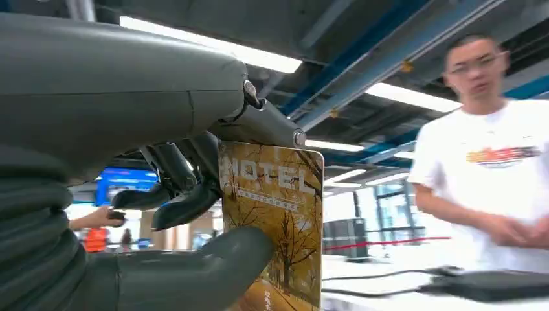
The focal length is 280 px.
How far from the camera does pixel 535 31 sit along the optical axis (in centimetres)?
249.0

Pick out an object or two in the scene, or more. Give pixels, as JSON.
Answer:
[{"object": "hotel card", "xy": [275, 220]}]

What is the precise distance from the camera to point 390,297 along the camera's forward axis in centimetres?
28.7

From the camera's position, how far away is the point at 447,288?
0.284m
